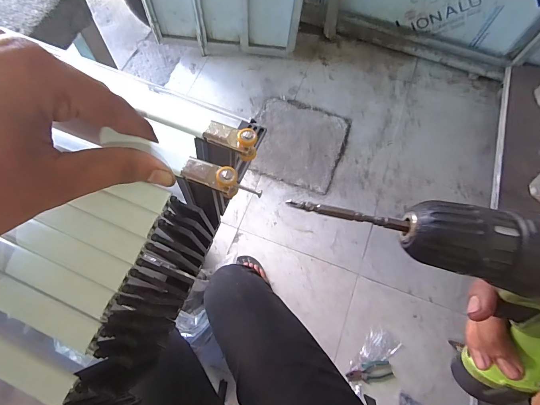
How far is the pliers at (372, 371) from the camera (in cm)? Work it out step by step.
Edge pixels: (345, 376), (392, 368)
Physical size across the line of sight ≈ 16.1 cm
Size in the image = √((392 − 345)² + (376 − 368)²) = 48 px
Focal length ≈ 310 px
Distance from the camera = focal length × physical size ÷ size in the image = 310 × 16.1 ÷ 48 = 104.0 cm
